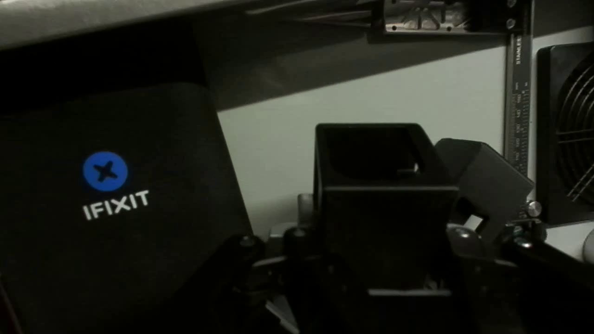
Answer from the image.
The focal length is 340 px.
**How far apart are the caliper @ (517, 106) and the fan @ (572, 134) in real space, point to point, in centimeters?**
approx. 5 cm

**how far the spot at pixel (436, 128) from the black IFIXIT case @ (111, 185)
I need it in centimeters.**
approx. 20 cm

**Taking depth into account, what's the distance between the spot at pixel (112, 127) and the spot at pixel (211, 202), in centimeters?**
approx. 6 cm

**How far away does the fan @ (572, 134) sit from the point where this was shot, in centimeters?**
approx. 24 cm

**Determine the distance from the spot at pixel (518, 295) to the spot at pixel (464, 245). I need it in centimeters.**
approx. 2 cm

**The caliper @ (517, 106) and the black IFIXIT case @ (111, 185): which is further from the camera?**
the caliper

